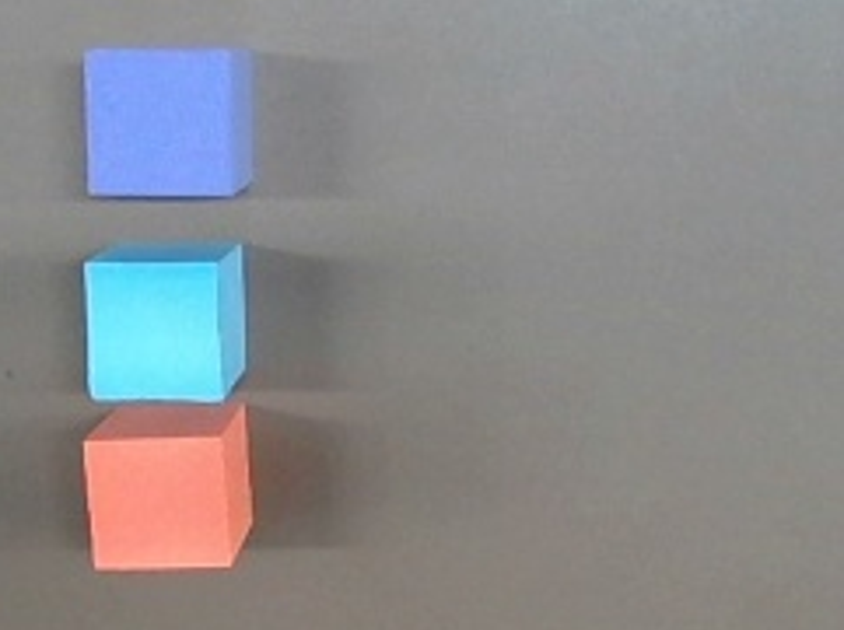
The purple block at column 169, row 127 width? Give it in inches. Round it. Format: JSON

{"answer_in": 3}

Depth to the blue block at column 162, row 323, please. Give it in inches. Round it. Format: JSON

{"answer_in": 23}

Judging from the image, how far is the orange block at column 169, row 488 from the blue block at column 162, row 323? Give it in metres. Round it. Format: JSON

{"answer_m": 0.07}

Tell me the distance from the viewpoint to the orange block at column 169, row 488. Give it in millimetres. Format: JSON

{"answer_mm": 594}

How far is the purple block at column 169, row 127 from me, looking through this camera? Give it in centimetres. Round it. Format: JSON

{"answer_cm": 56}

